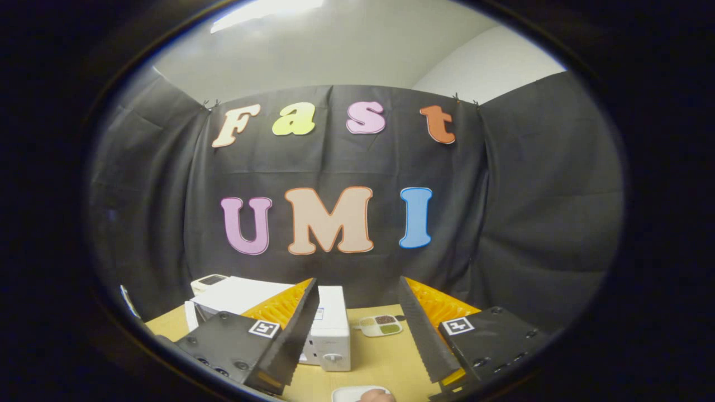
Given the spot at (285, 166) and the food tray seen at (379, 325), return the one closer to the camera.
The food tray seen at (379, 325), by the look of it.

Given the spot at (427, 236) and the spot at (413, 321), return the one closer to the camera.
The spot at (413, 321), by the look of it.

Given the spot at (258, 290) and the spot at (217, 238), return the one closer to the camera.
The spot at (258, 290), by the look of it.

